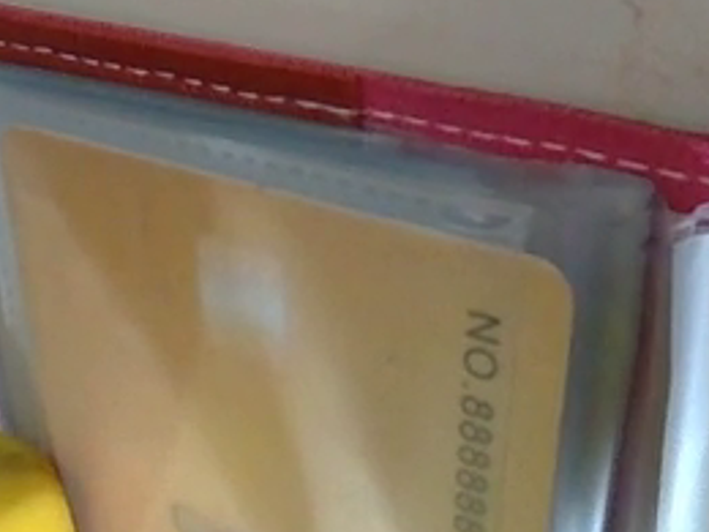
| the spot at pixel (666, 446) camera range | 8 centimeters |
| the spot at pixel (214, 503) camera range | 10 centimeters |
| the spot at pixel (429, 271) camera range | 8 centimeters |
